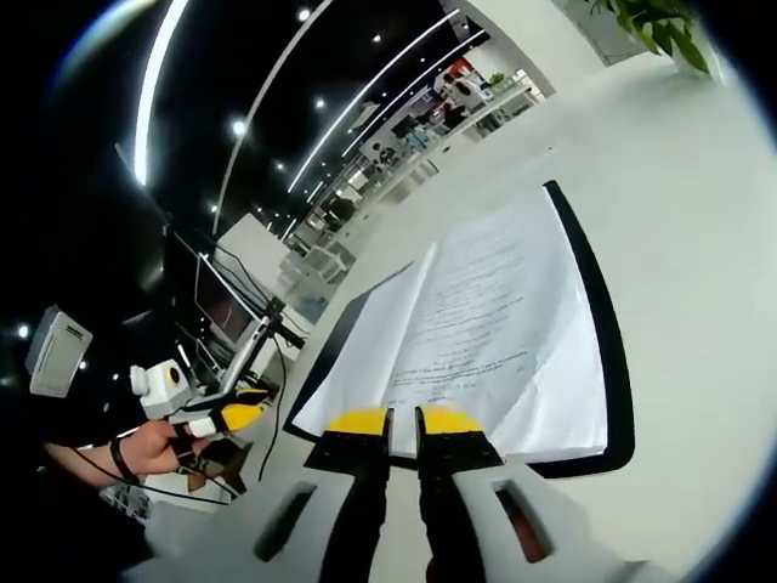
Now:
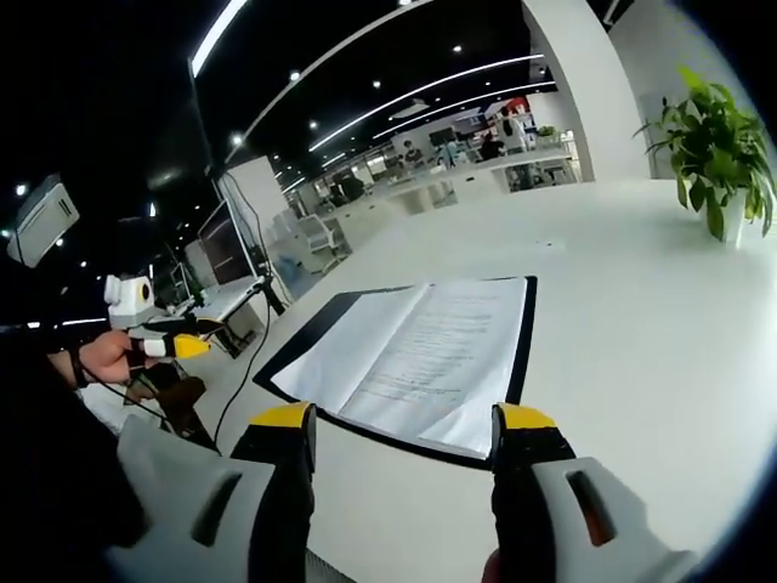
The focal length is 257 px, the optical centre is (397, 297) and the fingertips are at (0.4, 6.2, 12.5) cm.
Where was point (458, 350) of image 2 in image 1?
[497, 298]
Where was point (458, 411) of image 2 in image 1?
[533, 384]
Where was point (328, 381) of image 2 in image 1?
[350, 404]
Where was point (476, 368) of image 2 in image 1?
[534, 308]
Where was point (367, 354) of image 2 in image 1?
[386, 353]
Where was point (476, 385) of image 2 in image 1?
[546, 332]
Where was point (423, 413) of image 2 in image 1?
[478, 409]
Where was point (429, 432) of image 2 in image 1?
[499, 438]
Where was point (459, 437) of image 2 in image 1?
[550, 432]
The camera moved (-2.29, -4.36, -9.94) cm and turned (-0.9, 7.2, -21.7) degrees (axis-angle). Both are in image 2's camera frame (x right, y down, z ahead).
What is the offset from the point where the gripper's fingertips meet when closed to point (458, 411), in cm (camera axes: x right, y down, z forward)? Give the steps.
Same point in image 1: (533, 384)
Lens distortion: too large to triangulate
Estimated depth ≈ 22.3 cm
Right of the camera ≈ 5.8 cm
Down from the camera ≈ 10.8 cm
Offset = (right, down, depth) - fingertips = (5.8, 10.8, 22.3) - (0.4, 6.2, 12.5) = (5.4, 4.6, 9.8) cm
Between the fingers? no
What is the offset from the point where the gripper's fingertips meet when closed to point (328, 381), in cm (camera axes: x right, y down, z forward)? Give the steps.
Same point in image 1: (350, 404)
Lens distortion: small
Corrected for the turn = (350, 404) rotated by (0.9, -7.2, 21.7) degrees = (279, 372)
Parallax in x = 279 - 328 = -49 px
Pixels from centre = 279 - 397 = -118 px
Depth = (focal length * move right - pixels from centre * move ahead) / parallax = (257 * (-2.29) - (-118) * (-9.94)) / (-49) = (-588.53 - 1172.92) / (-49) = -1761.45 / (-49) = 35.9 cm
Right of the camera ≈ -10.4 cm
Down from the camera ≈ 12.6 cm
Offset = (right, down, depth) - fingertips = (-10.4, 12.6, 35.9) - (0.4, 6.2, 12.5) = (-10.8, 6.4, 23.4) cm
Between the fingers? no
